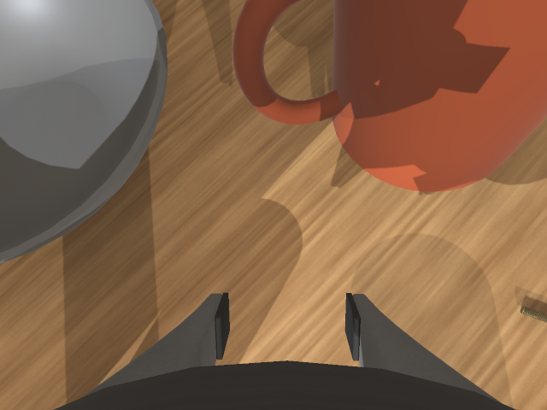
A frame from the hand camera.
**Question:** I need the actual distance from the spot at (488, 324) to the bowl @ (73, 110), not the on-screen one. [metres] A rough figure will do.
**Answer:** roughly 0.22 metres

**Question:** please estimate depth for the spot at (476, 148)
[metres] A rough figure will do.
**Answer:** roughly 0.14 metres

**Question:** please estimate depth for the spot at (5, 146)
[metres] A rough figure will do.
**Answer:** roughly 0.21 metres

**Question:** How far is the spot at (488, 324) from where the picture was taken? [metres] A rough figure will do.
**Answer:** roughly 0.15 metres

**Question:** Let me check the distance from the spot at (45, 64) to the mug @ (415, 84). [metres] A rough figure will do.
**Answer:** roughly 0.20 metres

